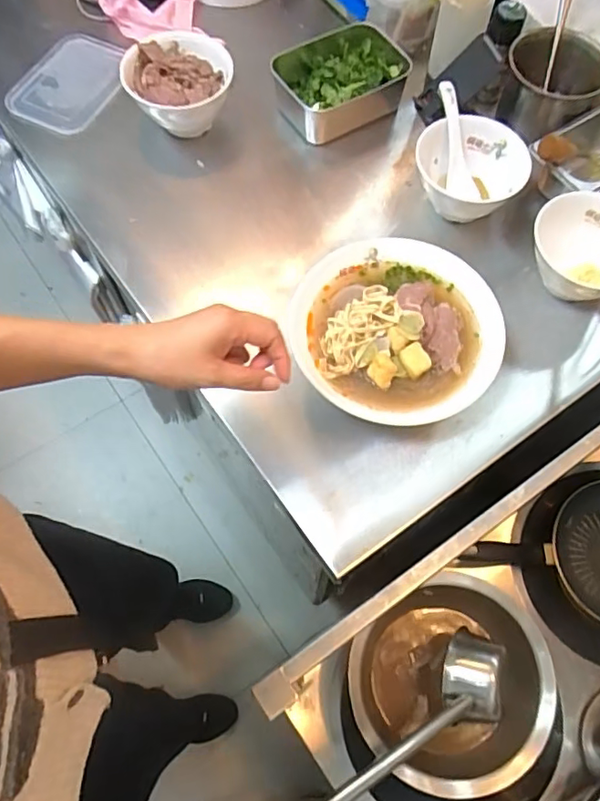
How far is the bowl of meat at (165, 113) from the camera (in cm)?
76.1
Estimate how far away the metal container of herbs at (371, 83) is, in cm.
79.3
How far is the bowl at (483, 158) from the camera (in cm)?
73.8
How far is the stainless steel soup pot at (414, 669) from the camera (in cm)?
75.3
